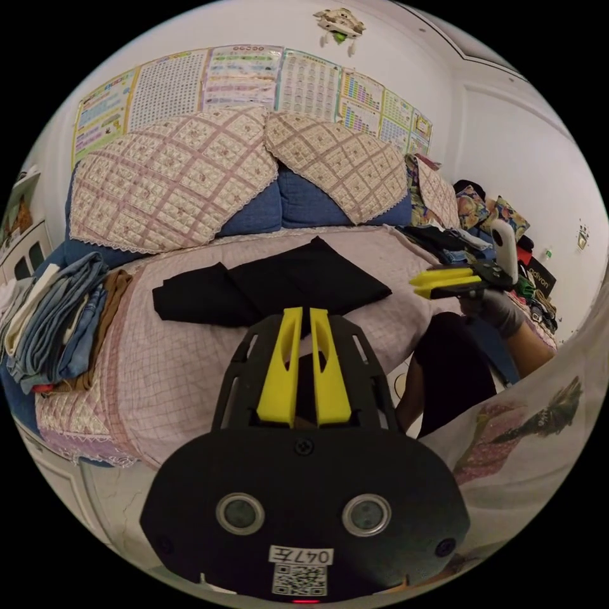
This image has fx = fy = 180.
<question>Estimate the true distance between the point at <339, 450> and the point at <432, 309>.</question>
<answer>686mm</answer>
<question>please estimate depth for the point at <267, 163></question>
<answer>671mm</answer>
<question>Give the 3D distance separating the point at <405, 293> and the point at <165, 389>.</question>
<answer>715mm</answer>
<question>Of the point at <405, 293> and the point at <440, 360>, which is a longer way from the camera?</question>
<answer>the point at <405, 293></answer>
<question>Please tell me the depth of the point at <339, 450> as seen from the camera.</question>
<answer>45mm</answer>
